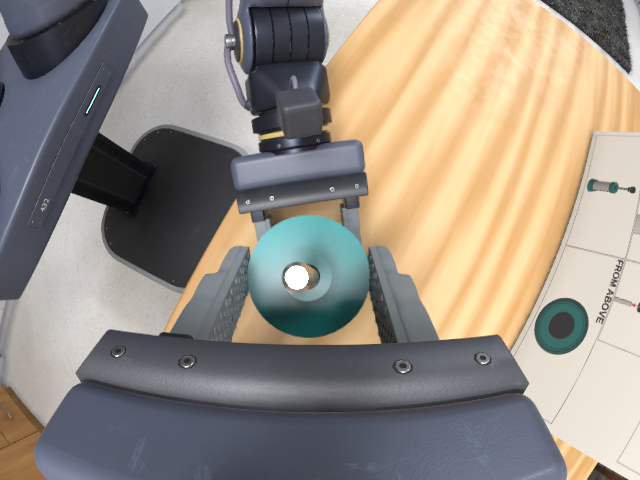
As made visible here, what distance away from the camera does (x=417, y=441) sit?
0.05 meters

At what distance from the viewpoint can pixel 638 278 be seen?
0.732 ft

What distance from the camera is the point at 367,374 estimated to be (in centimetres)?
6.6

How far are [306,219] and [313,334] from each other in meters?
0.06

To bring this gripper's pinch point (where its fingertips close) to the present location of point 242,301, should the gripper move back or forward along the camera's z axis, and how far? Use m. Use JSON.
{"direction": "back", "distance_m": 0.021}

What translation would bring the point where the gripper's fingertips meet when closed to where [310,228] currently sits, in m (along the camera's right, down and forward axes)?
(0.001, -0.018, -0.008)

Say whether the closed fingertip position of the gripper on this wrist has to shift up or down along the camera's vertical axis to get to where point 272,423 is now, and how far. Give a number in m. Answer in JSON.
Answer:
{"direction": "down", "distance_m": 0.023}

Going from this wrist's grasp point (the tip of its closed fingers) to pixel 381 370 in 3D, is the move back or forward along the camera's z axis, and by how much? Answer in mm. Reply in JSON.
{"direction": "back", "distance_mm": 97}

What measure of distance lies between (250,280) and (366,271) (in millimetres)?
57

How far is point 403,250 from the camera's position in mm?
338

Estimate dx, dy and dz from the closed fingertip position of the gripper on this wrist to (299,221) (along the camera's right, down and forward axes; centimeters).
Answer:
(-0.4, -2.1, -0.7)

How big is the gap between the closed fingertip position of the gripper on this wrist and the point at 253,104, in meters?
0.15

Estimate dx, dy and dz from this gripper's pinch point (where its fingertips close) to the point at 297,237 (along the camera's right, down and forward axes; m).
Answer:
(-0.005, -0.013, -0.008)

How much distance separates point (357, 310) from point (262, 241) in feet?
0.19

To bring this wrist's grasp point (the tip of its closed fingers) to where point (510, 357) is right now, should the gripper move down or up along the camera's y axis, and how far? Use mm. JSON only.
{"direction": "down", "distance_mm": 17}

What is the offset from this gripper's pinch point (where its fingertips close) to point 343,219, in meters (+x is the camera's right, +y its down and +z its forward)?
(0.027, -0.030, 0.121)

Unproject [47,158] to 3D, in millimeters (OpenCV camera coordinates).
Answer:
(-307, -92, 259)

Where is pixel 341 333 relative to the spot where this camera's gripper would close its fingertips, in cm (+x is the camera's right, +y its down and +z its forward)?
(2.8, 8.7, 16.5)

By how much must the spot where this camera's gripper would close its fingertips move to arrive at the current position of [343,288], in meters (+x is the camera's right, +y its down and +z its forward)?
(0.017, 0.011, -0.011)

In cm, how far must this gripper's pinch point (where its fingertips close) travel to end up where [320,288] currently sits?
2.4
